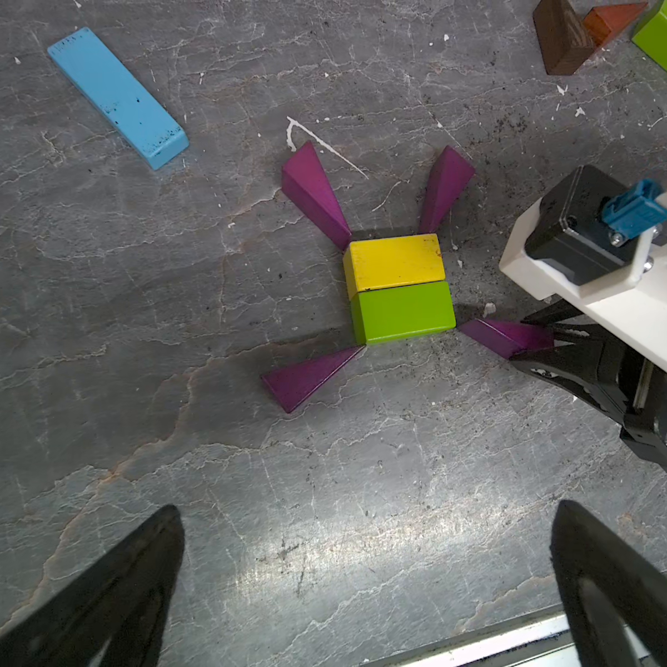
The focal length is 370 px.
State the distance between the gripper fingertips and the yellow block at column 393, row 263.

161 mm

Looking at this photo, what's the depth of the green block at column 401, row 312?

228 mm

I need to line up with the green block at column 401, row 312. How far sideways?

21 mm right

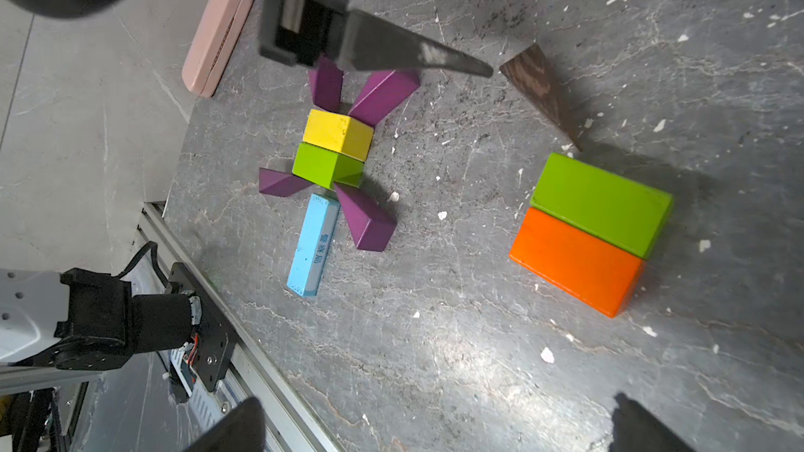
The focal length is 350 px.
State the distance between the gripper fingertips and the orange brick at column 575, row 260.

107 mm

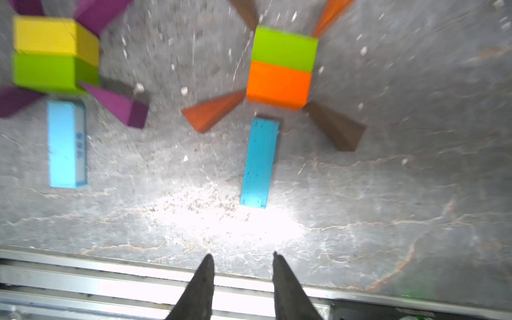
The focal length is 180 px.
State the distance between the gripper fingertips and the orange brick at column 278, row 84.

145 mm

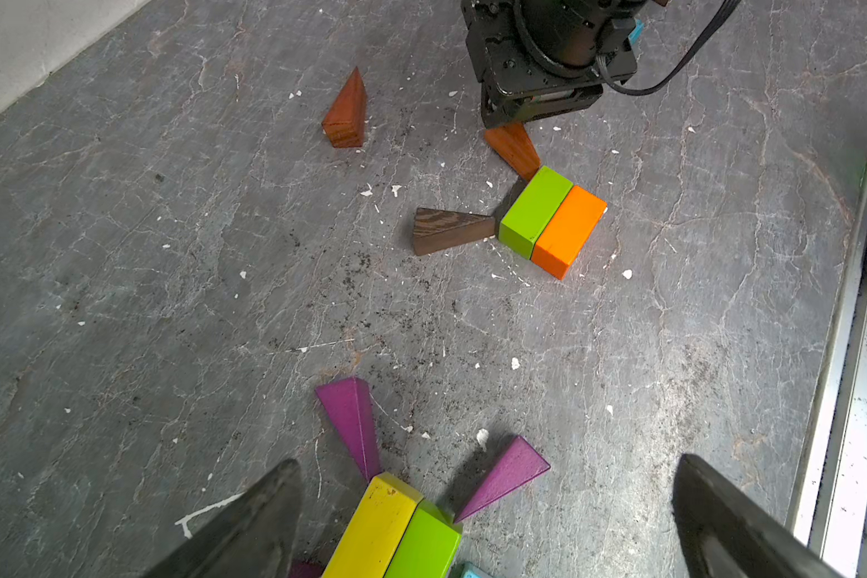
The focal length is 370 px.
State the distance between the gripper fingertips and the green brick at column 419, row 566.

150 mm

